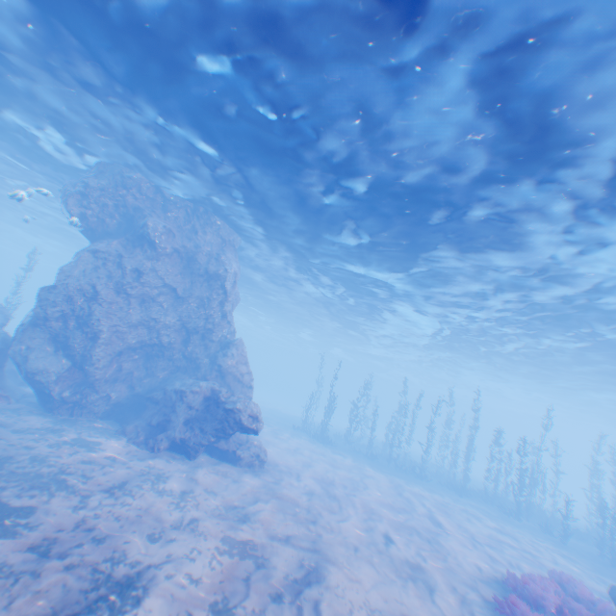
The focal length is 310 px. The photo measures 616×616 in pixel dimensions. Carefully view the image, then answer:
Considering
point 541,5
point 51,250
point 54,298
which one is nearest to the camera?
point 541,5

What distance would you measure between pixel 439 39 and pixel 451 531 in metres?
18.7

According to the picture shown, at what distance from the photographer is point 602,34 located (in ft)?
20.3

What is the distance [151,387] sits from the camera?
53.0 feet

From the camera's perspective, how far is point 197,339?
17.6 meters

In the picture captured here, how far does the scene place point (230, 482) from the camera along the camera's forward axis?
12.1 meters

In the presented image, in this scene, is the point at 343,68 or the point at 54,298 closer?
the point at 343,68

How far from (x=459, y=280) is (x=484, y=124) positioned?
10.7m

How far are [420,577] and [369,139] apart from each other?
1401 cm

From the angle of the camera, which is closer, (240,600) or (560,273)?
(240,600)

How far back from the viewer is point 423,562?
10.4 m

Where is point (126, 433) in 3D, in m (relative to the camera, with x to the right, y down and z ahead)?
(-8.04, 5.57, 13.66)

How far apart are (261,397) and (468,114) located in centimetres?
5096

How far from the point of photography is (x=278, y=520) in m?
10.2

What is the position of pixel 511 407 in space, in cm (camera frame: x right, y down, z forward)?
(4333, 2121, 6556)

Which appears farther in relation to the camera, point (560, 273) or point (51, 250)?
point (51, 250)

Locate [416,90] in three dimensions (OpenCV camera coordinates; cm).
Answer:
(294, -590, 837)

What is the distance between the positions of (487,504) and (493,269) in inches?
751

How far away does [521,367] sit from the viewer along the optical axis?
32188 mm

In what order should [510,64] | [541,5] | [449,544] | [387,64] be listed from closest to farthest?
[541,5] → [510,64] → [387,64] → [449,544]

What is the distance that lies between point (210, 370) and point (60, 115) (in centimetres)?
1422

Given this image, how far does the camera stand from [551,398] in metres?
43.3

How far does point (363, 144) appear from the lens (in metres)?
10.7
